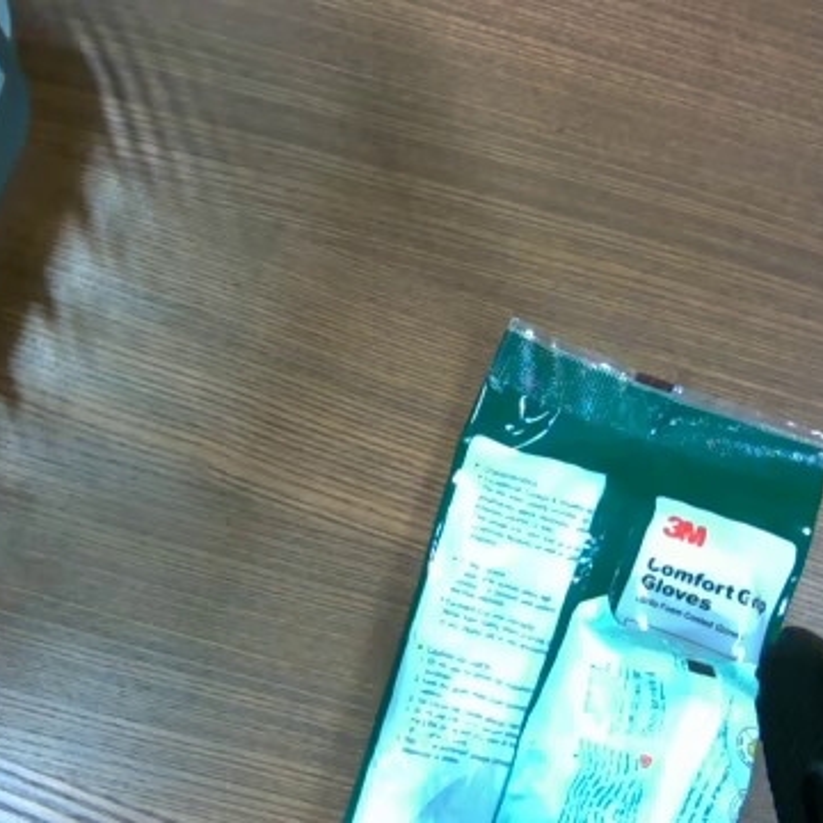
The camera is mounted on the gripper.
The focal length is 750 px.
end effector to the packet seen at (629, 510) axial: 15.7 cm
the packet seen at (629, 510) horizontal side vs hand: right
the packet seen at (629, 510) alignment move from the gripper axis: right: 9.3 cm, down: 7.9 cm
